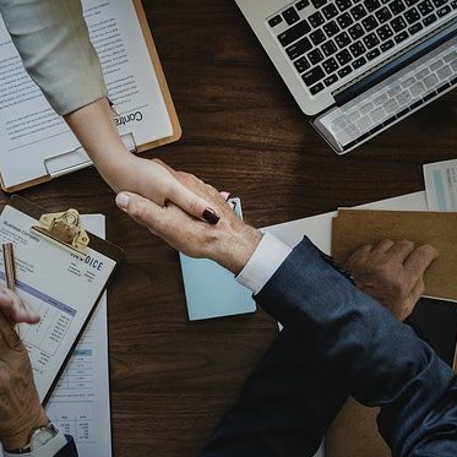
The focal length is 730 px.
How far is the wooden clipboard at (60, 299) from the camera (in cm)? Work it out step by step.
Edges: (117, 248), (41, 402)
Real size: about 29.2 cm
Size in pixels = sqrt((117 - 41)^2 + (402 - 248)^2) = 172 px
Distance = focal length * real size / size in pixels = 730 * 29.2 / 172 = 123.9 cm
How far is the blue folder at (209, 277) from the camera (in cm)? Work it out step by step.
Edges: (230, 197), (247, 313)
Real size: about 19.7 cm
Size in pixels = sqrt((247 - 230)^2 + (313 - 197)^2) = 117 px
Distance = focal length * real size / size in pixels = 730 * 19.7 / 117 = 122.9 cm
